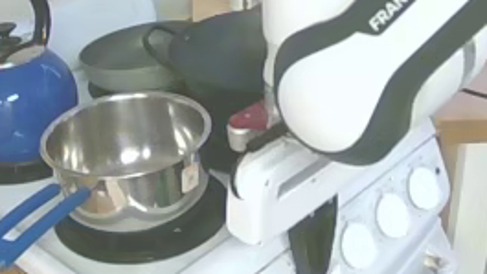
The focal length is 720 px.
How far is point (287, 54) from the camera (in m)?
0.483
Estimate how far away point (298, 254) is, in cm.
69.2
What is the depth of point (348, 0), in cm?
55.1
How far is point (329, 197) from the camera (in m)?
0.672
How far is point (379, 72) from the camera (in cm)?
43.5
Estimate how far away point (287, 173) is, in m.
0.603
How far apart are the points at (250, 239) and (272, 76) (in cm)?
13.7
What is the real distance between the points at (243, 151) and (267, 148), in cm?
2.7
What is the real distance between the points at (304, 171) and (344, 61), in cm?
20.4
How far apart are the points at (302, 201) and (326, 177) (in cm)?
3.5
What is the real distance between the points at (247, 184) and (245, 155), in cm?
2.4
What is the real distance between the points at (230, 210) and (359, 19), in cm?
24.0
